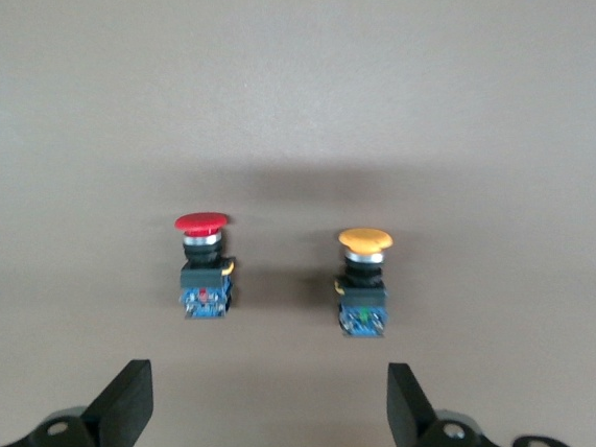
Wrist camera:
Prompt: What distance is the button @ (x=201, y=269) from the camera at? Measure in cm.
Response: 30.6 cm.

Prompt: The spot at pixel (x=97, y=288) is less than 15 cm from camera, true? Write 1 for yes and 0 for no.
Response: 0

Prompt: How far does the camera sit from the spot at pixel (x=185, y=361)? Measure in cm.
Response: Looks like 35.2 cm.

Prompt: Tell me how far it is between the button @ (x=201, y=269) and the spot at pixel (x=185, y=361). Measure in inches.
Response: Around 4.0 in.

